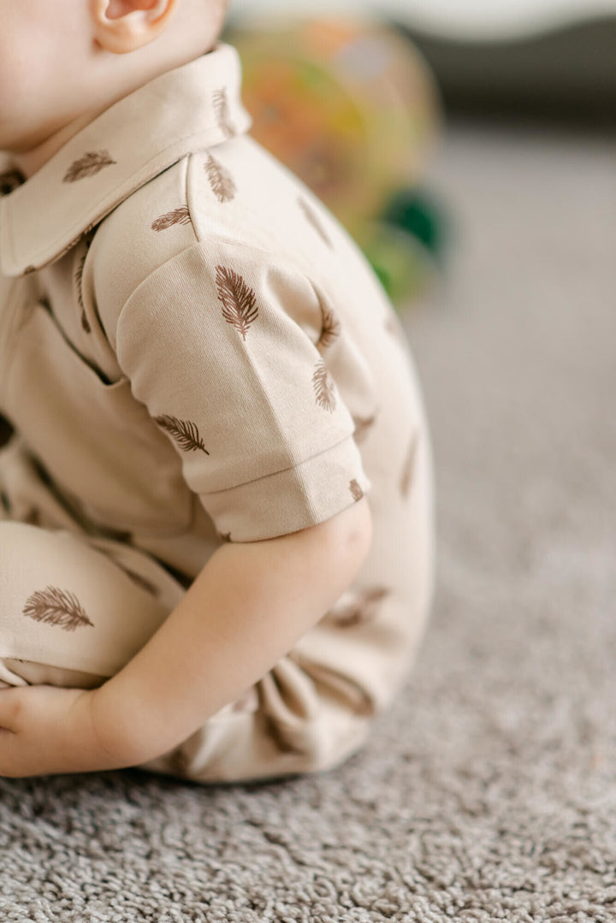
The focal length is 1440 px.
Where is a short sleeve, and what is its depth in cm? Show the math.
Location: (243, 389)
Endpoints: (179, 254), (306, 525)
Apparent span = sqrt((306 - 179)**2 + (525 - 254)**2) = 299 px
Actual span ~ 11.0 cm
Depth = focal length * actual span / apparent span = 1440 * 11.0 / 299 = 53.0 cm
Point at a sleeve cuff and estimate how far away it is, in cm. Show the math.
Location: (291, 497)
Endpoints: (216, 524), (363, 469)
Apparent span = sqrt((363 - 216)**2 + (524 - 469)**2) = 157 px
Actual span ~ 5.8 cm
Depth = focal length * actual span / apparent span = 1440 * 5.8 / 157 = 53.2 cm
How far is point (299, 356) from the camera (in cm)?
53.7
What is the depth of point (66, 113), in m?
0.563
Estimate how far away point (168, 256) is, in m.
0.527
